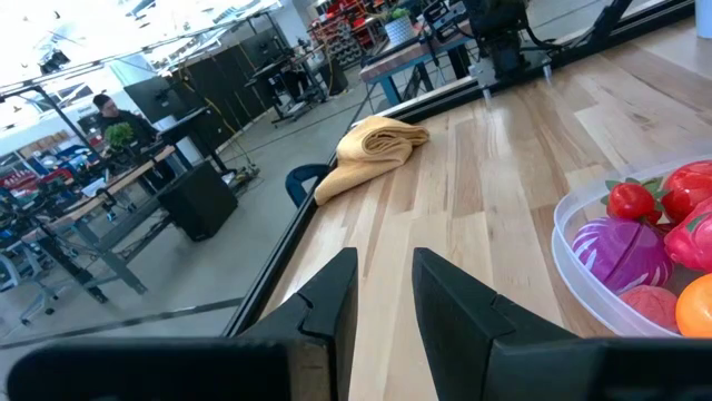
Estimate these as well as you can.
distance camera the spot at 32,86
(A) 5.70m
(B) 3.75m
B

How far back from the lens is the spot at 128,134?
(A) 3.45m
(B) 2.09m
A

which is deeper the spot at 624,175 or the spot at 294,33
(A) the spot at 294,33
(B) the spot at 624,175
A

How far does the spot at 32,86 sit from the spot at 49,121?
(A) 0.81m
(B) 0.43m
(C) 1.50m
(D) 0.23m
B

